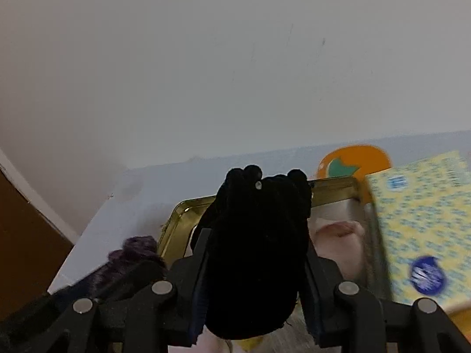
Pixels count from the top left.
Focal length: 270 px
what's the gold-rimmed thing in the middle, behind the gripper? an open box or tin
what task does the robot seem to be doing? moving a soft item into or out of a container
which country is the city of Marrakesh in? Marrakesh is in Morocco.
how wide the black scrunchie at (255, 256) is (m)? 0.037 metres
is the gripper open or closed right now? It's partly open, with the fingers on either side of a soft black item.
distance from camera to the black scrunchie at (255, 256) (m)? 0.093 metres
